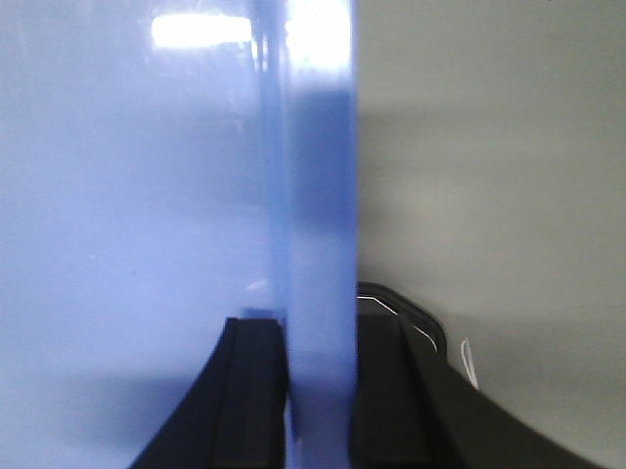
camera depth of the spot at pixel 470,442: 6.8 centimeters
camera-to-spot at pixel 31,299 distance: 15.3 centimeters
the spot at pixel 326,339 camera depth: 9.6 centimeters
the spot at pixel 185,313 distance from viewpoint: 15.0 centimeters
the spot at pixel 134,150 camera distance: 13.4 centimeters
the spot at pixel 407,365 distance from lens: 9.3 centimeters
